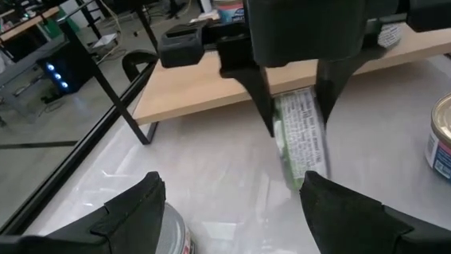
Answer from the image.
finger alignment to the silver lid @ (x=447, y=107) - right: 174 mm and up: 12 mm
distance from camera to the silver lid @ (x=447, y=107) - 197 mm
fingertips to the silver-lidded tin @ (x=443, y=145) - 183 mm
